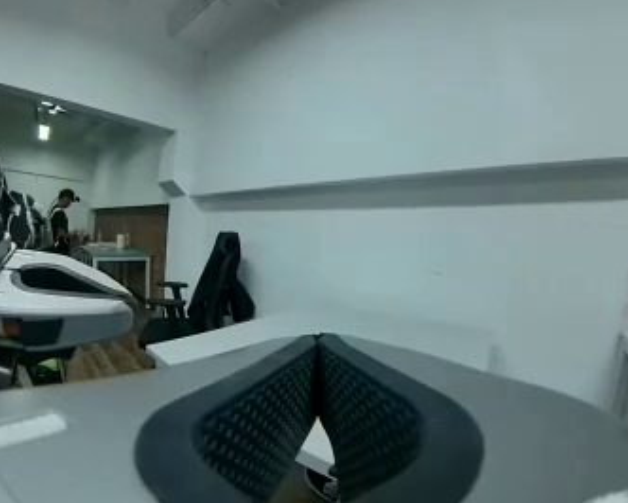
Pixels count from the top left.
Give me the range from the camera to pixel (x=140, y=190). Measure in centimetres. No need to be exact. About 356 centimetres
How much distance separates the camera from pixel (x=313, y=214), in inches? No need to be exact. About 72 inches
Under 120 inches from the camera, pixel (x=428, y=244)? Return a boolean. True
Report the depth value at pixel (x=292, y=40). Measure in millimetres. About 1695 millimetres
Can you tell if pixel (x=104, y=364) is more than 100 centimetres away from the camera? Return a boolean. True
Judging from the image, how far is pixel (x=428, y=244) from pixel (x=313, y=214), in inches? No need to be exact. About 30 inches
